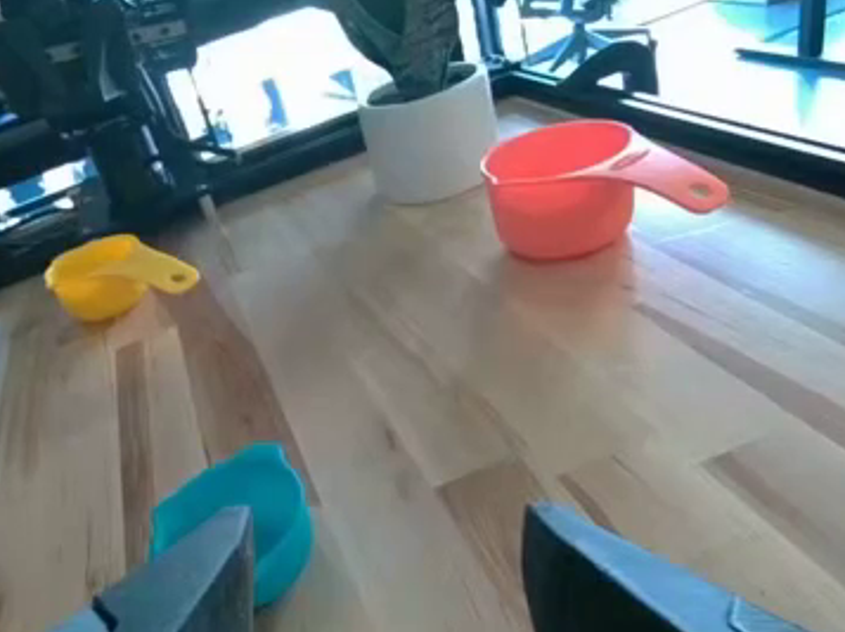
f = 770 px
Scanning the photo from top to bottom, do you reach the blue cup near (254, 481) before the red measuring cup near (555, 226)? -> no
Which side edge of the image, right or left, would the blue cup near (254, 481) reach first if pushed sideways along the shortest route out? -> left
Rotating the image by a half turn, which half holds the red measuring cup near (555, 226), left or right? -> left
